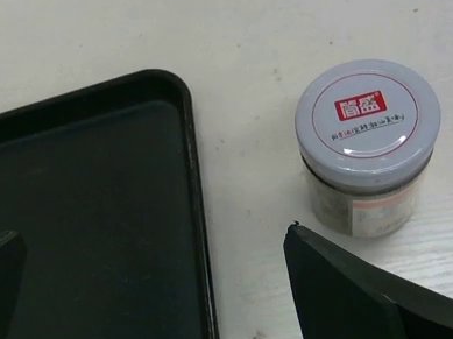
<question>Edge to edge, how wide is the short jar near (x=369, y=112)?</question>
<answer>57 mm</answer>
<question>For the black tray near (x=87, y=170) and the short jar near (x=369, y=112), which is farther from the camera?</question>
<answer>The black tray</answer>
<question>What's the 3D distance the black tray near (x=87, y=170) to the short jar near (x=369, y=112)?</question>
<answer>225 mm</answer>
